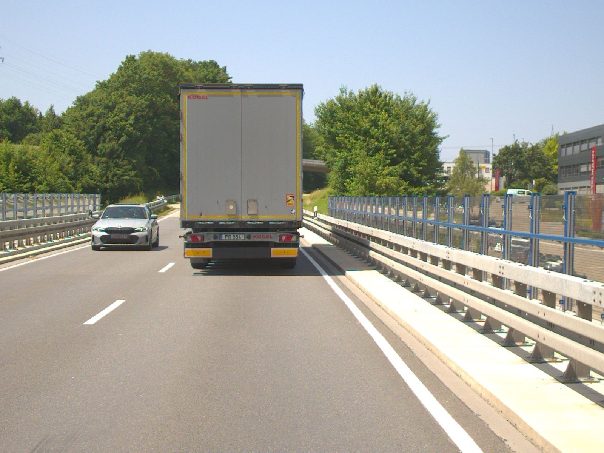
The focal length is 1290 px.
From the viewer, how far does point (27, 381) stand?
37.0ft

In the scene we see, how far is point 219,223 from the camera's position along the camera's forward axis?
86.1 feet

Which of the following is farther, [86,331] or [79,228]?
[79,228]

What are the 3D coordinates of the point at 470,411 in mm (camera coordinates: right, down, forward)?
(1280, 1393, 9846)

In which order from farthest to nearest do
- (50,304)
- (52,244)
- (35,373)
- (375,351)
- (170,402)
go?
(52,244), (50,304), (375,351), (35,373), (170,402)

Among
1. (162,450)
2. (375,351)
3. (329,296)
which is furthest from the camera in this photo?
(329,296)

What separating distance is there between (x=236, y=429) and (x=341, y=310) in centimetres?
940

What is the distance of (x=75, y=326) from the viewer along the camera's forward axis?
52.4 ft

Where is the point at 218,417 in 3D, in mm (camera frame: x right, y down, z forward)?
(-612, 1385, 9442)

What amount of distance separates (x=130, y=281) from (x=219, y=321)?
24.7 ft

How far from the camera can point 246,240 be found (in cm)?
2747

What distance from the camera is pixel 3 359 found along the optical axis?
42.3ft

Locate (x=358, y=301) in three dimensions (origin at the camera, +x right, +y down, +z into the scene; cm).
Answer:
(87, 115, 2009)

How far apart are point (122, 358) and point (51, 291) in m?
9.16

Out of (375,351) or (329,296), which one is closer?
(375,351)

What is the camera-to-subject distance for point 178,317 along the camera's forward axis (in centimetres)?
1738

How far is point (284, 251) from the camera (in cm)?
2607

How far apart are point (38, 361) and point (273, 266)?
16777 mm

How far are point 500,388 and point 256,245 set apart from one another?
61.5 feet

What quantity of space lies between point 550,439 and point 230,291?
1408 centimetres

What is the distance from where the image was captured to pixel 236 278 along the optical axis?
25.9m

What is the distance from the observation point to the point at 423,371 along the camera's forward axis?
12.1 m

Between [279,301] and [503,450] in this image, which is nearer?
[503,450]
